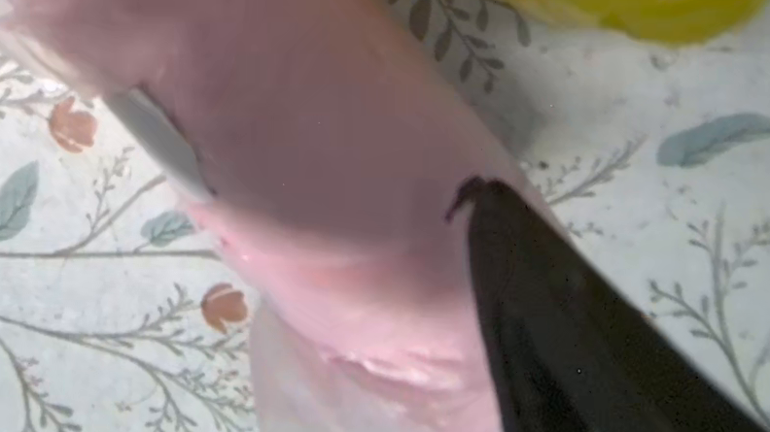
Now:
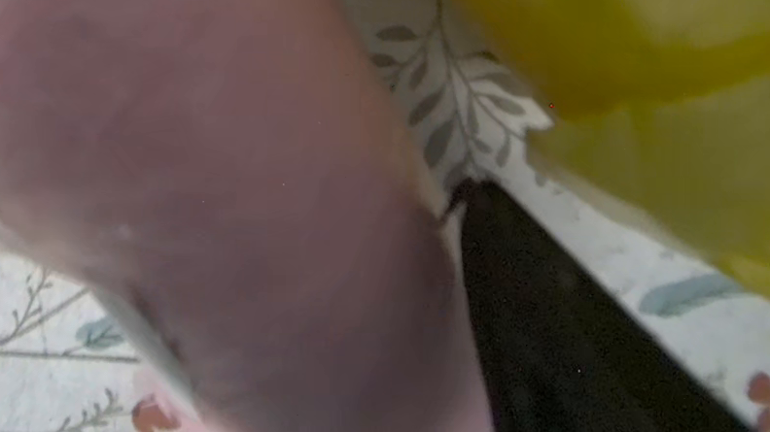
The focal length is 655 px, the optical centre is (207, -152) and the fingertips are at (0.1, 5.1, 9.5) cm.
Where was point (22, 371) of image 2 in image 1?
[102, 270]
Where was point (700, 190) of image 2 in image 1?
out of view
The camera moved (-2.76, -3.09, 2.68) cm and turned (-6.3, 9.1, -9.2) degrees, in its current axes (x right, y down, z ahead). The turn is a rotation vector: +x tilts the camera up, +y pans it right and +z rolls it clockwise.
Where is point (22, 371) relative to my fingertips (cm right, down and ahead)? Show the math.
Match in image 1: (102, 270)
Lens distortion: small
Corrected for the turn = (102, 270) rotated by (6.3, -9.1, 9.2) degrees = (-59, 161)
Parallax in y = 161 - 371 = -210 px
Pixels from centre = 161 - (-152) = 313 px
Depth = (focal length * move down - pixels from centre * move ahead) / parallax = (655 * (-3.09) - 313 * 2.68) / (-210) = (-2023.95 - 838.84) / (-210) = -2862.79 / (-210) = 13.6 cm
Right of the camera: about -3.8 cm
Down from the camera: about 10.2 cm
From the fingertips = (right, down, depth) - fingertips = (-3.8, 10.2, 13.6) - (0.1, 5.1, 9.5) = (-3.9, 5.1, 4.1) cm
If I closed now, would that point be between the fingertips? no
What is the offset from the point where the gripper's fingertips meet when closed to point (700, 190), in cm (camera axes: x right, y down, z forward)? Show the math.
Match in image 1: out of view, so can't triangulate
Depth by eye: about 7.8 cm
Right of the camera: about 5.9 cm
Down from the camera: about 3.8 cm
From the fingertips = (right, down, depth) - fingertips = (5.9, 3.8, 7.8) - (0.1, 5.1, 9.5) = (5.8, -1.3, -1.7) cm
If I closed now, would that point be between the fingertips? no
